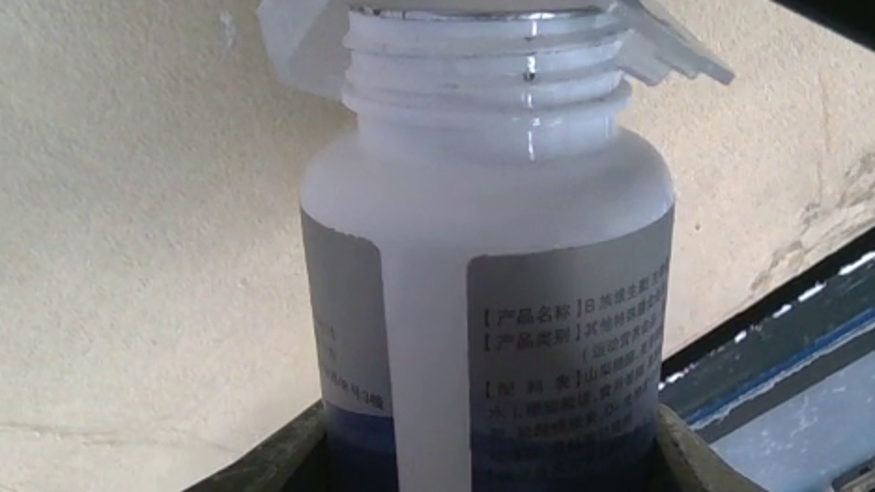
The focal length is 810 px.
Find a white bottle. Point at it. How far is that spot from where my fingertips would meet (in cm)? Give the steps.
Where the fingertips would meet: pixel (497, 411), depth ≈ 14.8 cm
White bottle: pixel (485, 206), depth ≈ 9.0 cm
Forward = object depth - fingertip depth = 9.0 - 14.8 = -5.8 cm
Right of the fingertips ≈ 0.1 cm
Down from the fingertips ≈ -3.2 cm
Straight-line distance = √(forward² + right² + down²) = √((-5.8)² + 0.1² + (-3.2)²) = 6.6 cm
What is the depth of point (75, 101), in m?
0.132
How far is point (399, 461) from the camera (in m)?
0.104
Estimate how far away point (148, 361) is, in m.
0.201
